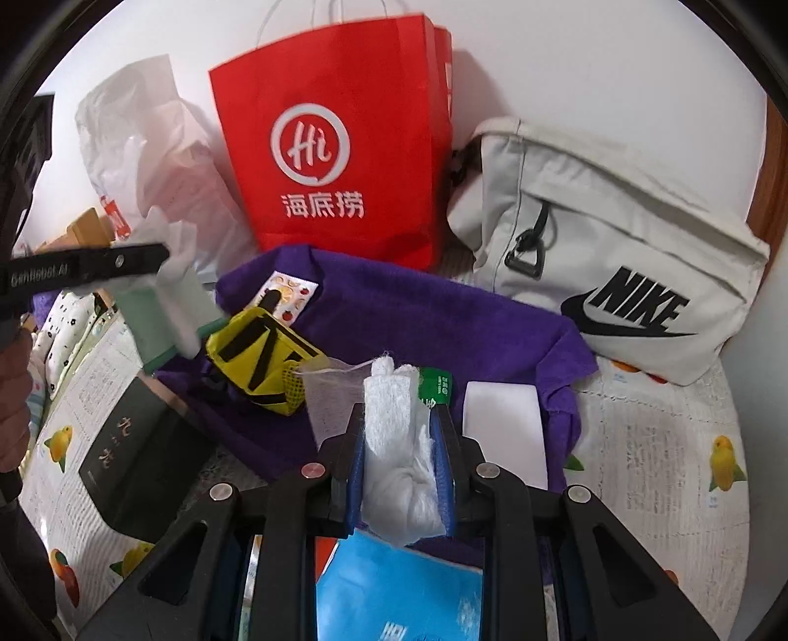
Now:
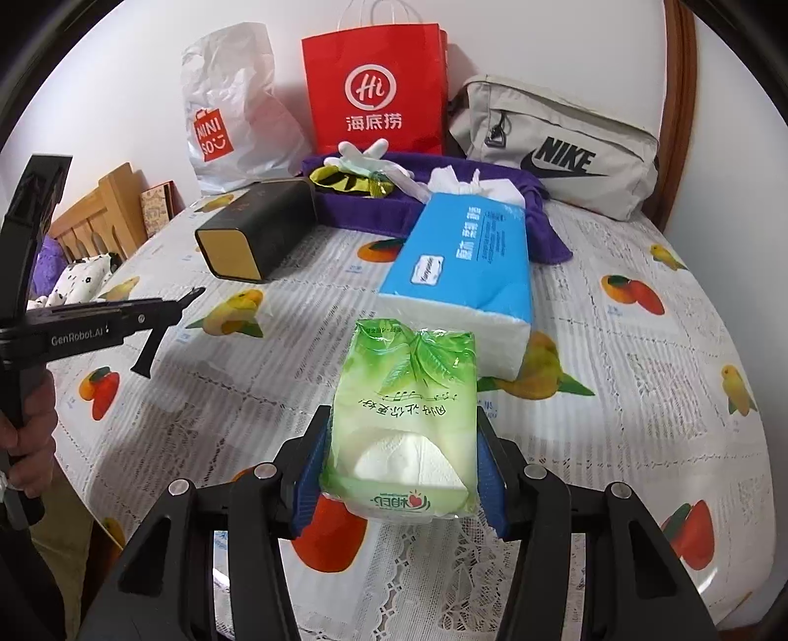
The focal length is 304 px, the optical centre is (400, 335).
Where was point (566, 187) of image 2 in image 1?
[626, 348]
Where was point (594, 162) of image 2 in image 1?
[683, 314]
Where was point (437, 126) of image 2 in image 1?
[424, 214]
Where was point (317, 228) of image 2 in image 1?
[218, 450]
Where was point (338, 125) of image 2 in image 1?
[273, 207]
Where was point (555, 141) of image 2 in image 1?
[632, 276]
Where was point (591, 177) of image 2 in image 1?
[671, 337]
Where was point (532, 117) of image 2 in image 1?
[600, 221]
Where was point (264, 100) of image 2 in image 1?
[169, 177]
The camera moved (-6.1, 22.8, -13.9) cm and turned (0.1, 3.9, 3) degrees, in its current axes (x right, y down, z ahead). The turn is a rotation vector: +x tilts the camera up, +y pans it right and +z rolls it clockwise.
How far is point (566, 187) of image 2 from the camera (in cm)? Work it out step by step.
Match in image 1: (626, 348)
Lens distortion: too large to triangulate
Depth ≈ 37.2 cm
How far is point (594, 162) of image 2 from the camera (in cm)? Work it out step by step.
Match in image 1: (683, 314)
Lens distortion: too large to triangulate
Depth ≈ 32.9 cm
